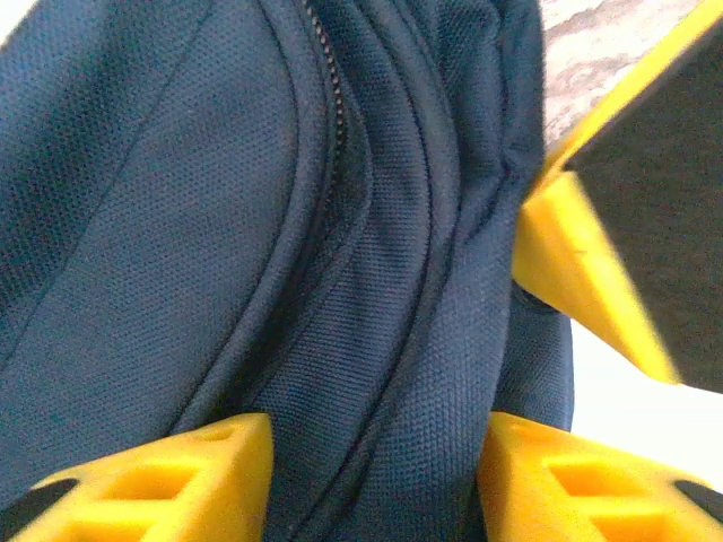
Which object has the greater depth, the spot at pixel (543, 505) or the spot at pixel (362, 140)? The spot at pixel (362, 140)
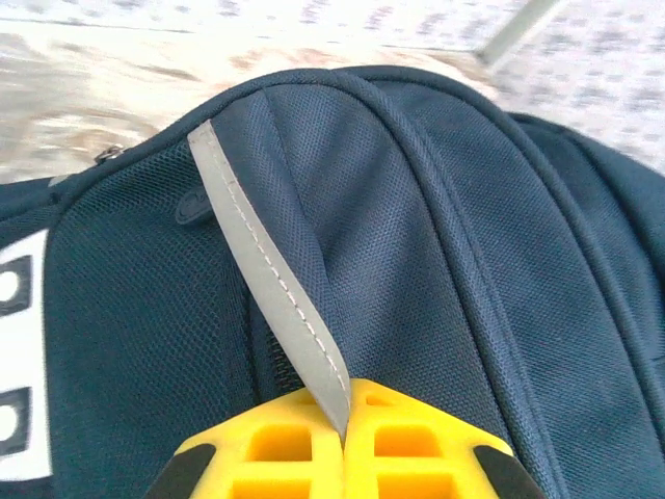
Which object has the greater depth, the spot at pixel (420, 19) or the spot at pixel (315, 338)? The spot at pixel (420, 19)
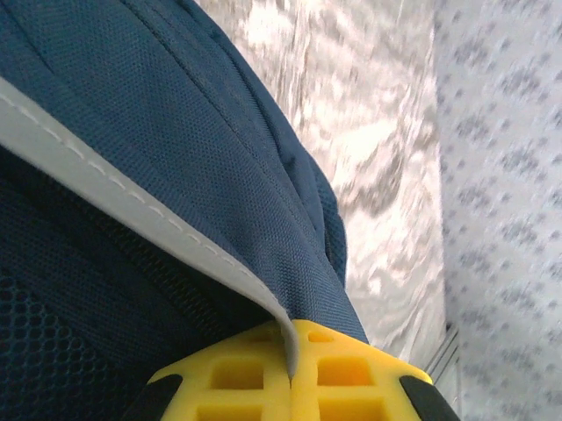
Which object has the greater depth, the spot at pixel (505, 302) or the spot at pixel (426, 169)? The spot at pixel (505, 302)
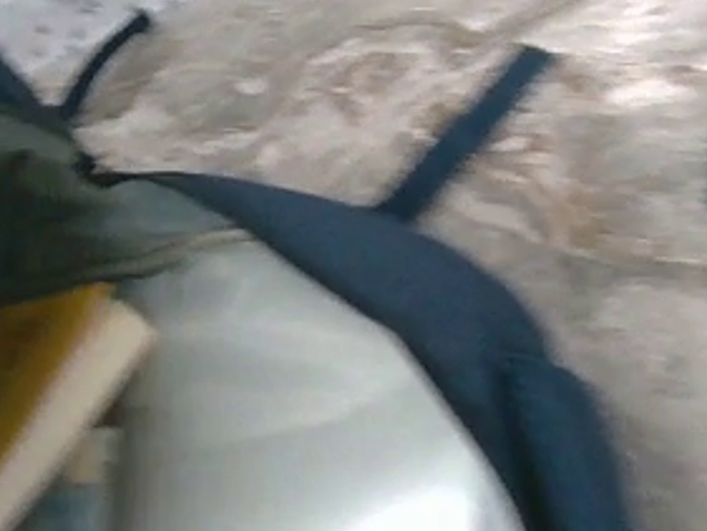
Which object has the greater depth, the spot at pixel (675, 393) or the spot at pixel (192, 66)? The spot at pixel (192, 66)
